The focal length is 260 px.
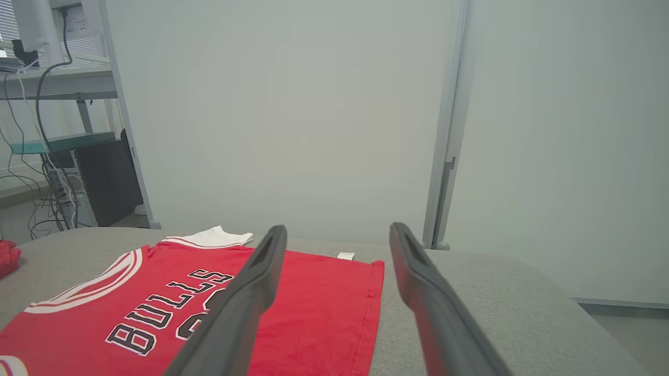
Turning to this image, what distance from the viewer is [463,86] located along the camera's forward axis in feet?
2.145

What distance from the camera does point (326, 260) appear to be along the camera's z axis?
1.444 ft

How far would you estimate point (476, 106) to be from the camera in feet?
2.181

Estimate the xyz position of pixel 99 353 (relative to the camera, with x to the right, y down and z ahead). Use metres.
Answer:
(-0.246, 0.150, 0.259)

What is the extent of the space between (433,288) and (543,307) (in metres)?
0.405

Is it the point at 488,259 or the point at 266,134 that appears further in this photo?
the point at 266,134

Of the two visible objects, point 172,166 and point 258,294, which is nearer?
point 258,294

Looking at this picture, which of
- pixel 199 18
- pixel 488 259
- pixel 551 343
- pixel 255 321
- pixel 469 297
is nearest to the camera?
pixel 255 321

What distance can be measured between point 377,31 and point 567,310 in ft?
2.293

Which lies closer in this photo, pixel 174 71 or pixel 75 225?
pixel 174 71

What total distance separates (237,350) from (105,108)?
3.437m

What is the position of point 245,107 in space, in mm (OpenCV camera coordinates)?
(-263, -304, 762)

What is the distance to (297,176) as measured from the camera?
2.657ft

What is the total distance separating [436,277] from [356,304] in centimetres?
27.9

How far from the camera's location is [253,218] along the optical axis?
0.891m

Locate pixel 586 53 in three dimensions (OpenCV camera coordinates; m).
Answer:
(0.605, -0.375, 0.585)

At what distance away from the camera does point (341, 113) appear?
72.4 centimetres

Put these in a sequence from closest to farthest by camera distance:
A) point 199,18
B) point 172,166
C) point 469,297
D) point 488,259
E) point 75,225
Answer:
1. point 469,297
2. point 488,259
3. point 199,18
4. point 172,166
5. point 75,225

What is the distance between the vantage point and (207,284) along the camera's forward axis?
0.367 m

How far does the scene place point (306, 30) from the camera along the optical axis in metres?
0.668

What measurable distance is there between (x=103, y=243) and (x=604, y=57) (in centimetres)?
119.8

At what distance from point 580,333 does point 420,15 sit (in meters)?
0.710

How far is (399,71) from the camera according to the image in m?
0.667
